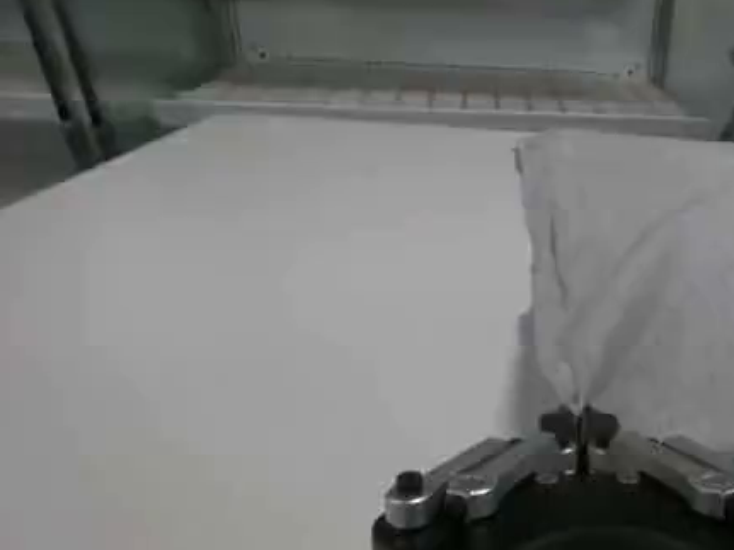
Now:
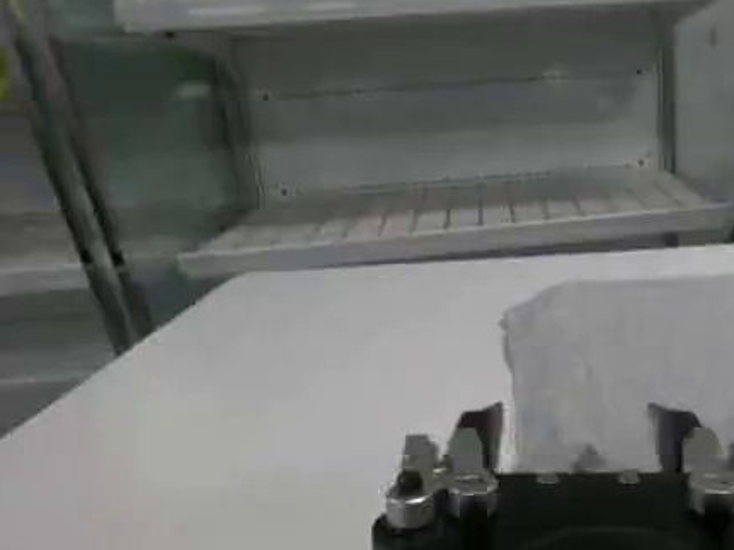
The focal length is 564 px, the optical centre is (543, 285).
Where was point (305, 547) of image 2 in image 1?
[285, 315]
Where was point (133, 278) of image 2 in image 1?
[105, 116]
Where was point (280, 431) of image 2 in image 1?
[262, 236]
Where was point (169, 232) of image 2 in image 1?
[141, 75]
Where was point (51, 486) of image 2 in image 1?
[48, 253]
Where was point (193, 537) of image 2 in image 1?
[183, 300]
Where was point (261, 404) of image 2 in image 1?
[244, 215]
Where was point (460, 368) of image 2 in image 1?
[433, 208]
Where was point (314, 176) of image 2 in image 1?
[295, 42]
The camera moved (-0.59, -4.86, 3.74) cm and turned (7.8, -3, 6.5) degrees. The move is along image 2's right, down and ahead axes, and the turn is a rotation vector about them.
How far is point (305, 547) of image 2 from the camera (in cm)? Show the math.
In image 1: (285, 315)
Lens distortion: small
Corrected for the turn = (285, 315) rotated by (-7.8, 3, -6.5) degrees = (325, 419)
Disparity in y = 419 − 547 = -128 px
Pixels from centre = 419 − 285 = 134 px
Depth = (focal length × move down − pixels from centre × move ahead) ÷ disparity = (564 × (-4.86) − 134 × 3.74) ÷ (-128) = (-2741.04 − 501.16) ÷ (-128) = -3242.2 ÷ (-128) = 25.3 cm
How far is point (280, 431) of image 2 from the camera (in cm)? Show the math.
In image 1: (262, 236)
Lens distortion: small
Corrected for the turn = (262, 236) rotated by (-7.8, 3, -6.5) degrees = (298, 343)
Disparity in y = 343 − 431 = -88 px
Pixels from centre = 343 − 285 = 58 px
Depth = (focal length × move down − pixels from centre × move ahead) ÷ disparity = (564 × (-4.86) − 58 × 3.74) ÷ (-88) = (-2741.04 − 216.92) ÷ (-88) = -2957.96 ÷ (-88) = 33.6 cm
